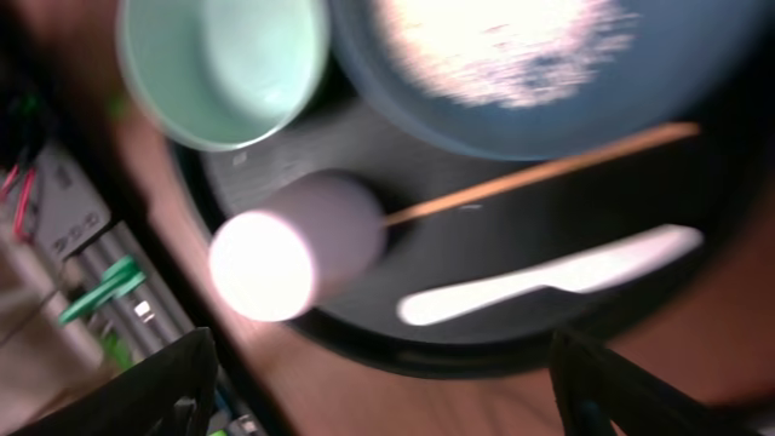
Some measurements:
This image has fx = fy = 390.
Prompt: Suppose the image is mirrored across its horizontal midline. Is the light-blue cup then right or left of centre?
Response: left

Prompt: If this image is rotated 90 degrees clockwise, would the light-blue cup end up below or above the gripper?
Response: above

